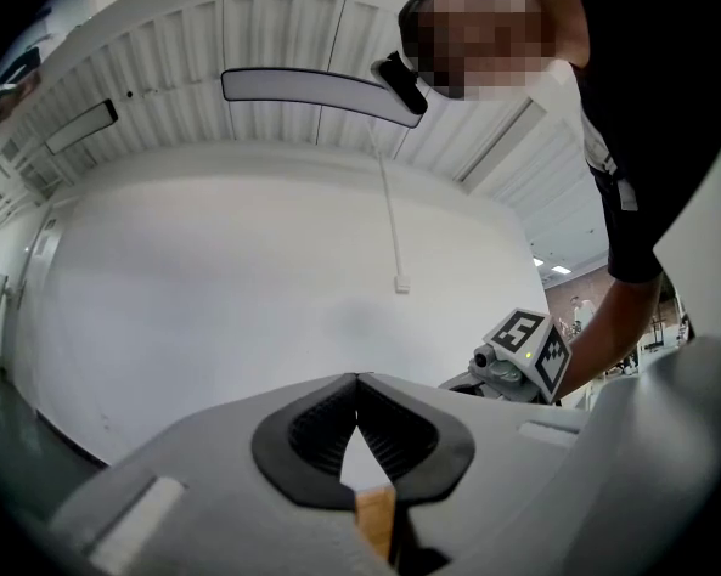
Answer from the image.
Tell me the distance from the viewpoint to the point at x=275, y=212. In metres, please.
Approximately 1.118m.
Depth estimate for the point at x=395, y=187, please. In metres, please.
Approximately 1.518m.
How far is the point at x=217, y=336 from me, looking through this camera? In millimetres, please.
Approximately 782mm.
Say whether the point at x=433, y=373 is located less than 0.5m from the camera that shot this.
No.
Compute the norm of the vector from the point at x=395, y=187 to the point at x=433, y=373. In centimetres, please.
Approximately 152.1cm.
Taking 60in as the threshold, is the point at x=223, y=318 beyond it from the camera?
No.
